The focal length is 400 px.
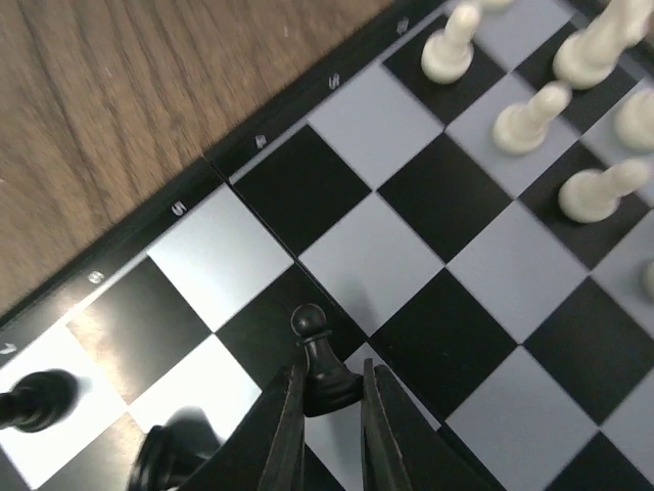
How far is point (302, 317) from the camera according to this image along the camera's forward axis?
9.8 centimetres

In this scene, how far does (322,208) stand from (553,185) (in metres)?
0.074

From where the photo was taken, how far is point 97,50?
0.150 metres

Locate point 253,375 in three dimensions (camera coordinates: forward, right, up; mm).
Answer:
(115, -20, -38)

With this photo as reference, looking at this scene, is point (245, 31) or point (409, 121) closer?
point (409, 121)

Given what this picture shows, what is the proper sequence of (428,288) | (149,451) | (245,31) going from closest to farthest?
(149,451)
(428,288)
(245,31)

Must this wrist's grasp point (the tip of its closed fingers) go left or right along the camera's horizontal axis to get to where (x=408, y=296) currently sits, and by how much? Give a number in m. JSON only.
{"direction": "right", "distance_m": 0.023}

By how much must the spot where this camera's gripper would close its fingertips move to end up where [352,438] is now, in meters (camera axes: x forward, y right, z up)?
(0.017, 0.006, -0.020)

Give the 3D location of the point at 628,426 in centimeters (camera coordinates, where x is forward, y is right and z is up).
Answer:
(11.4, 8.8, -5.2)

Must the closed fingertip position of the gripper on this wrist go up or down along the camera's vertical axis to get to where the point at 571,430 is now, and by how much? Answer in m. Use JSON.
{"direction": "down", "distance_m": 0.019}

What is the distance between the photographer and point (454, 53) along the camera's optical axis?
124mm

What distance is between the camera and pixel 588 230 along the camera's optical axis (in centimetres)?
12.4

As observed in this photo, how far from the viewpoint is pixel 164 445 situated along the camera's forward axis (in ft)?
0.323

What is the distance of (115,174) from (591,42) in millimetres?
163

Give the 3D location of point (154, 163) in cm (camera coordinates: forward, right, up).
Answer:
(14.3, -6.1, 3.0)

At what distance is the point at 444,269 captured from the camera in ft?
0.397

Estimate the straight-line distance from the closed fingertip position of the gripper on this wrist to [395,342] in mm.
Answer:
30

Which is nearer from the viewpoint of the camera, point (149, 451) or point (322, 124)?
point (149, 451)

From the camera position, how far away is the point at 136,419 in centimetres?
11.2

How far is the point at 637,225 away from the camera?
0.124 metres

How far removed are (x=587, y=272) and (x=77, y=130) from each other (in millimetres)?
180

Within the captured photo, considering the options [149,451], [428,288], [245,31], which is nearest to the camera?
[149,451]

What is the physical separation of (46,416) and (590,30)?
0.640 feet

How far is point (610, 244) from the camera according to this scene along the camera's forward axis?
0.123m

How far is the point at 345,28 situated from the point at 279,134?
0.196 feet
